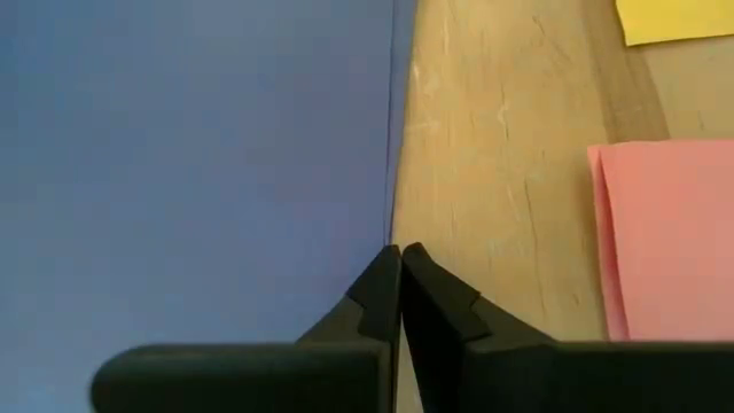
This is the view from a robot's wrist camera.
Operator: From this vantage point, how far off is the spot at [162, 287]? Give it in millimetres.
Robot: It's about 129 millimetres away.
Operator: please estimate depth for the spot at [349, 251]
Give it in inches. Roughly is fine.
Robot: Roughly 5 inches from the viewpoint.
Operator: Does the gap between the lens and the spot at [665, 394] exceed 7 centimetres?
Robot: No
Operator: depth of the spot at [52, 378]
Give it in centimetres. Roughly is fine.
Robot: Roughly 13 centimetres from the viewpoint.
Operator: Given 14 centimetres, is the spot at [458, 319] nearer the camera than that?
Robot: Yes
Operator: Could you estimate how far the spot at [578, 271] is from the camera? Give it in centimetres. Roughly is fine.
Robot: It's roughly 10 centimetres from the lens.
